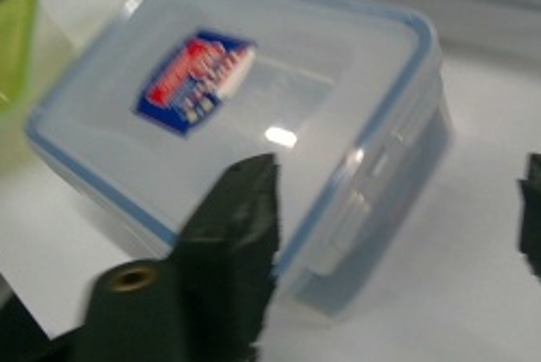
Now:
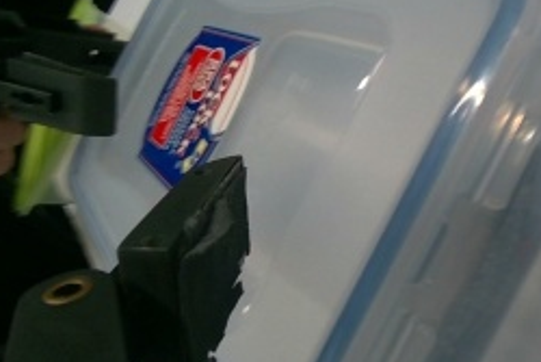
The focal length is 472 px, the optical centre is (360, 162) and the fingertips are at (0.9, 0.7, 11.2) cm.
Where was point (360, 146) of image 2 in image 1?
[324, 123]
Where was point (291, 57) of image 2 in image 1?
[281, 59]
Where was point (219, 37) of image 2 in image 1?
[217, 36]
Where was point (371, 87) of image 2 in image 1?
[334, 87]
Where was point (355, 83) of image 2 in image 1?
[323, 83]
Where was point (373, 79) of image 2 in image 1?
[335, 82]
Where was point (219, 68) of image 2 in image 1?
[220, 57]
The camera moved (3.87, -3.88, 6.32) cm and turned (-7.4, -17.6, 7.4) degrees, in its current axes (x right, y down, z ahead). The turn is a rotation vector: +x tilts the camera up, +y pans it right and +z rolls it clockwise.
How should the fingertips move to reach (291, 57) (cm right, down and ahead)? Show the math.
In image 1: (281, 59)
Lens distortion: small
With the camera's turn undone = (281, 59) rotated by (7.4, 17.6, -7.4) degrees = (410, -4)
Shift in x = 410 − 291 = 119 px
Pixels from centre = 410 − 360 = 50 px
Depth = (focal length × move right − pixels from centre × move ahead) ÷ shift = (472 × 3.87 − 50 × 6.32) ÷ 119 = (1826.64 − 316) ÷ 119 = 1510.64 ÷ 119 = 12.7 cm
Right of the camera = (x − centre x) × depth ÷ focal length = (291 − 360) × 12.7 ÷ 472 = -1.9 cm
Down from the camera = (y − centre y) × depth ÷ focal length = (57 − 162) × 12.7 ÷ 472 = -2.8 cm
Offset = (right, down, depth) − fingertips = (-1.9, -2.8, 12.7) − (0.9, 0.7, 11.2) = (-2.8, -3.5, 1.5) cm
Would the fingertips close on that exact spot? no
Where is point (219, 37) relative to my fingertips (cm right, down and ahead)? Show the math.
In image 1: (217, 36)
Lens distortion: small
With the camera's turn undone = (217, 36) rotated by (7.4, 17.6, -7.4) degrees = (345, -14)
Shift in x = 345 − 219 = 126 px
Pixels from centre = 345 − 360 = -15 px
Depth = (focal length × move right − pixels from centre × move ahead) ÷ shift = (472 × 3.87 − (-15) × 6.32) ÷ 126 = (1826.64 − (-94.8)) ÷ 126 = 1921.44 ÷ 126 = 15.2 cm
Right of the camera = (x − centre x) × depth ÷ focal length = (219 − 360) × 15.2 ÷ 472 = -4.5 cm
Down from the camera = (y − centre y) × depth ÷ focal length = (37 − 162) × 15.2 ÷ 472 = -4.0 cm
Offset = (right, down, depth) − fingertips = (-4.5, -4.0, 15.2) − (0.9, 0.7, 11.2) = (-5.4, -4.7, 4.0) cm
Would the fingertips close on that exact spot? no
